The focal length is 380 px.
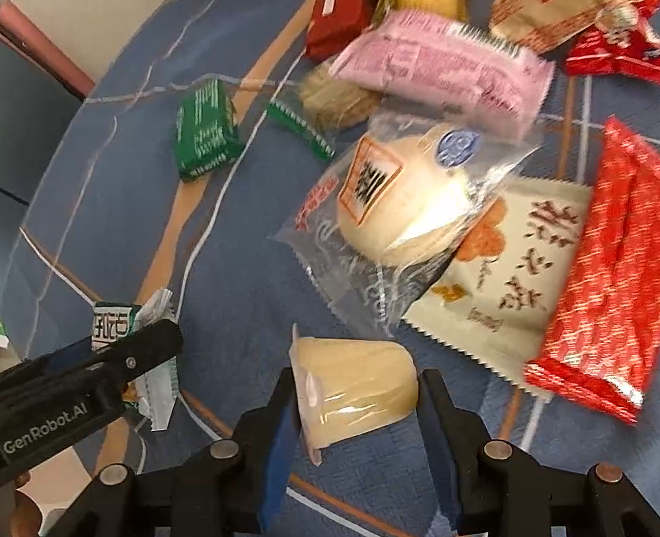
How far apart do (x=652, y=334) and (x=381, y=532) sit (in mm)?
122

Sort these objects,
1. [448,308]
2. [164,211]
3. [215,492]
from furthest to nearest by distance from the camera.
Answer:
[164,211] → [448,308] → [215,492]

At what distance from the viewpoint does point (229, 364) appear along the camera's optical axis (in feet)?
0.562

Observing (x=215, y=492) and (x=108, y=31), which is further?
(x=108, y=31)

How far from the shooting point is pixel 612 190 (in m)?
0.106

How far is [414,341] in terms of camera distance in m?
0.141

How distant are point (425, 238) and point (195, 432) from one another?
142 millimetres

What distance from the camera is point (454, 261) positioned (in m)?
0.125

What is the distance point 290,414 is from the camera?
95 mm

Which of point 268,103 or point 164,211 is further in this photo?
point 164,211

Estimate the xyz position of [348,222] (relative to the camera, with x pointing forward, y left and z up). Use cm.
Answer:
(12.7, -0.6, 1.6)

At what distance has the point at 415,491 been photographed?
120 millimetres

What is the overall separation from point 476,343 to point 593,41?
0.526 ft

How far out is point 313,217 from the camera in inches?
5.75

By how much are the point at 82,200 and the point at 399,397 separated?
331mm

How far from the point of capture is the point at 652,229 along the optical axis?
0.097 meters

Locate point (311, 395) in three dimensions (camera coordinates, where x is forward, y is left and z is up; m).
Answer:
(0.103, 0.005, -0.036)

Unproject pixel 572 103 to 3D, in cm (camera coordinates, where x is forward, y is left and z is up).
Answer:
(14.3, -11.6, 8.1)

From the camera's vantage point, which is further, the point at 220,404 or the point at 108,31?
the point at 108,31

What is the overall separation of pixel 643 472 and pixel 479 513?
91 millimetres

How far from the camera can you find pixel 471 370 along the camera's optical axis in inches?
5.07

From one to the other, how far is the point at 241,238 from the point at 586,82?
198mm

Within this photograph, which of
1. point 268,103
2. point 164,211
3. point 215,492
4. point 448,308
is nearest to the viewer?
point 215,492
